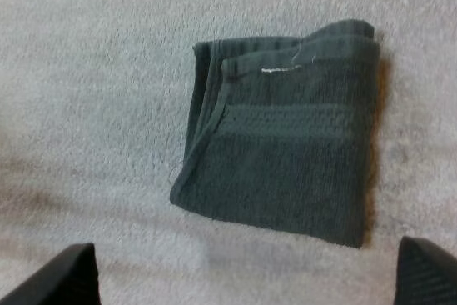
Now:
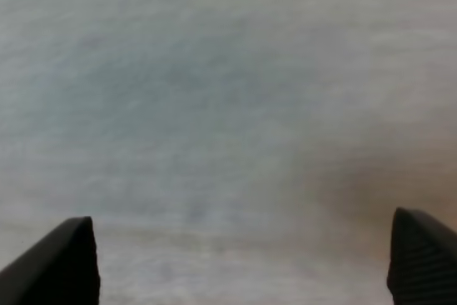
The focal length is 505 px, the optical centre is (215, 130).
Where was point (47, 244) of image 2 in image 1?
on the gripper
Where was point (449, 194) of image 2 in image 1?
out of view
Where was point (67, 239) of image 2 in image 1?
on the gripper
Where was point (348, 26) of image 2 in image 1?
out of view
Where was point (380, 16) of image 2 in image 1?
out of view
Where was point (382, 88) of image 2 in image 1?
out of view
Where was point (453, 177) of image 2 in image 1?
out of view
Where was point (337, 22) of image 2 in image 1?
out of view
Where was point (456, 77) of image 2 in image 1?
out of view
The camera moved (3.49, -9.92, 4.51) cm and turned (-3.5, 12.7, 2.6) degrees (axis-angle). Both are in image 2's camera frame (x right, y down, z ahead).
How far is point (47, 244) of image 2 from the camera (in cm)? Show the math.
In image 1: it moves with the camera, so can't triangulate
Depth by eye: about 9.2 cm
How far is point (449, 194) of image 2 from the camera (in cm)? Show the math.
In image 1: out of view, so can't triangulate
Depth by eye: about 29.8 cm
